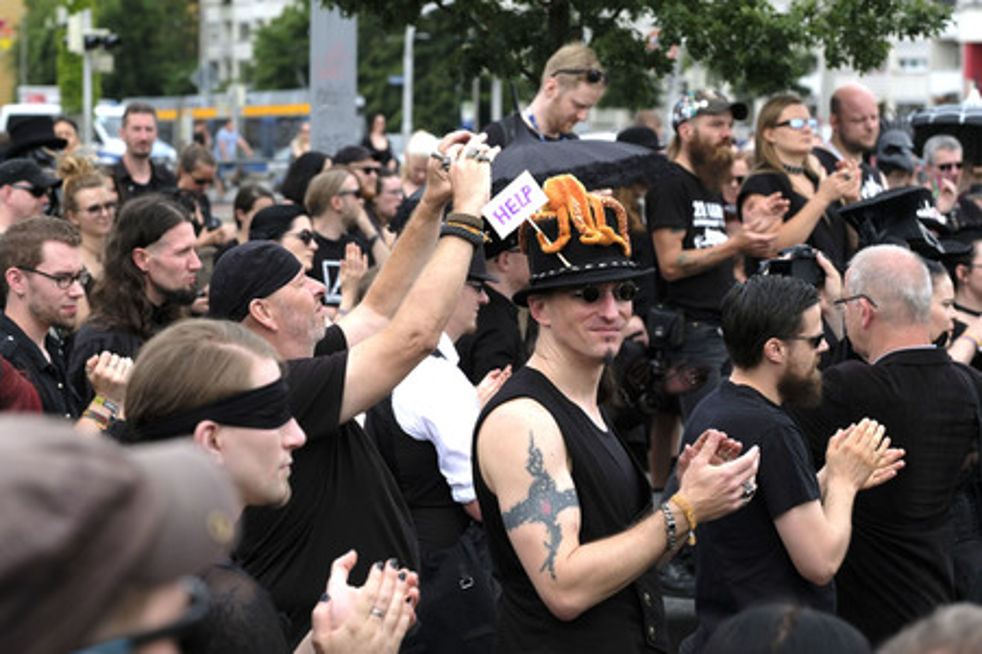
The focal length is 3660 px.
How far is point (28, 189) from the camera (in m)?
13.477
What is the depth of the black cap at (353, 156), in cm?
1670.0
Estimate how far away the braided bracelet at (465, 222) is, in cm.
720.0
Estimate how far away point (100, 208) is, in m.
13.277
